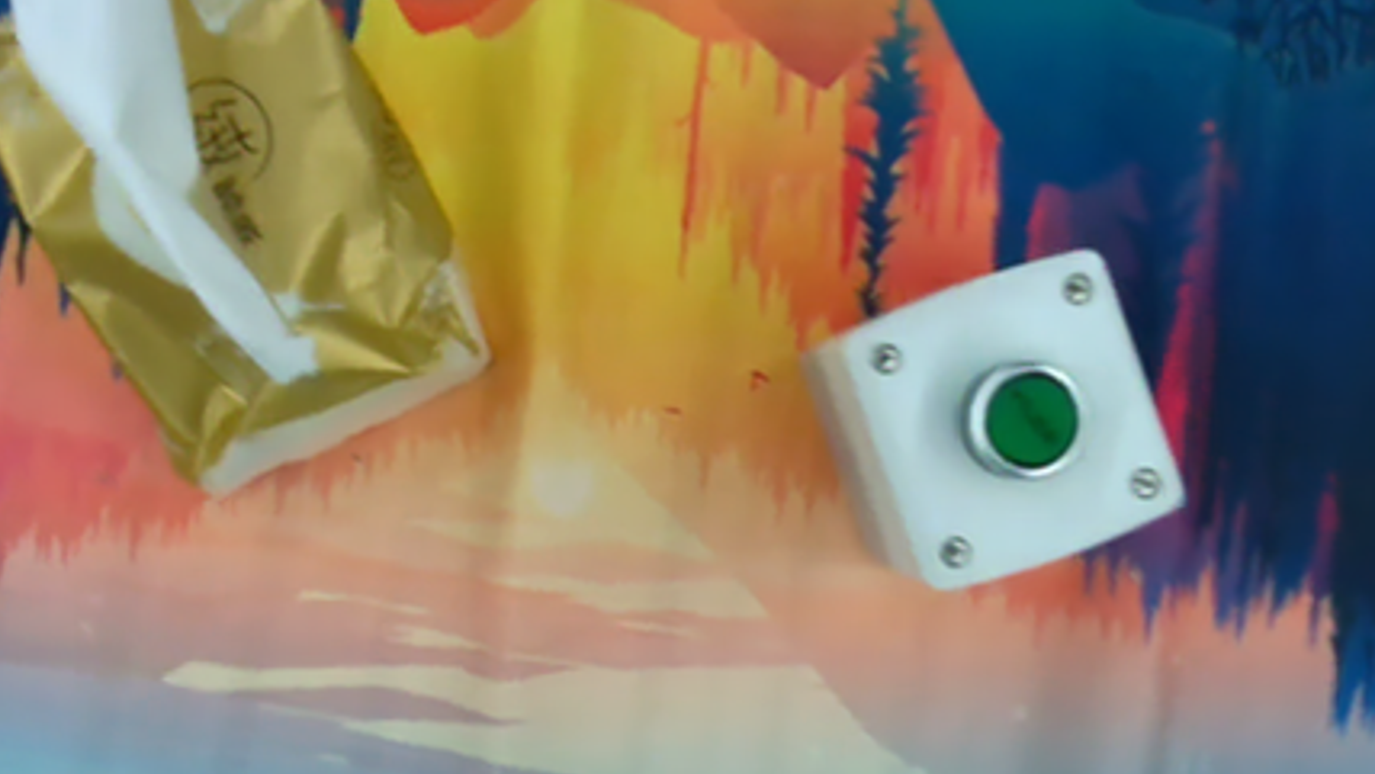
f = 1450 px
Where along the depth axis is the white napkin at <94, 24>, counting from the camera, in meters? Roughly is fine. 0.34 m
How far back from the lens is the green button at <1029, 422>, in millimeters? 357 mm
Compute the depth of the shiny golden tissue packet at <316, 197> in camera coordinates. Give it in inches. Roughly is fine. 15 in
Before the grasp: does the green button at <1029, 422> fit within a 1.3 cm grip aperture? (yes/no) No
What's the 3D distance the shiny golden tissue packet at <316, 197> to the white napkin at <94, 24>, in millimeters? 65 mm
